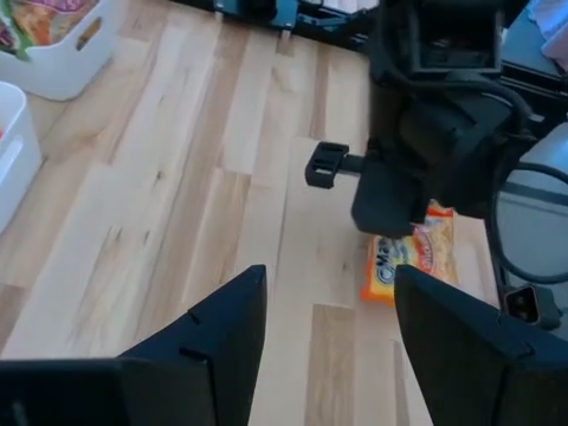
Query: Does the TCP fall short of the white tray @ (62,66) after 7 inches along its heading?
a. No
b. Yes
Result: b.
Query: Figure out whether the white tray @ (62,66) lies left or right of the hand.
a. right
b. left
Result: b.
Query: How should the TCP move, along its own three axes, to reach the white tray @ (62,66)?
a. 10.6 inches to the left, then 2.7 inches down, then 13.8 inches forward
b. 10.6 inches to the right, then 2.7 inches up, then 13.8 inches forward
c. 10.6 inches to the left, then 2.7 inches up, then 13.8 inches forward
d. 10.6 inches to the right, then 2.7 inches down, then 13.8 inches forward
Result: c.
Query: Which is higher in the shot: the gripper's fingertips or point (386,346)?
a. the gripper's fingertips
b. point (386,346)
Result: a.
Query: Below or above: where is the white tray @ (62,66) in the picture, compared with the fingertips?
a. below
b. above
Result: b.
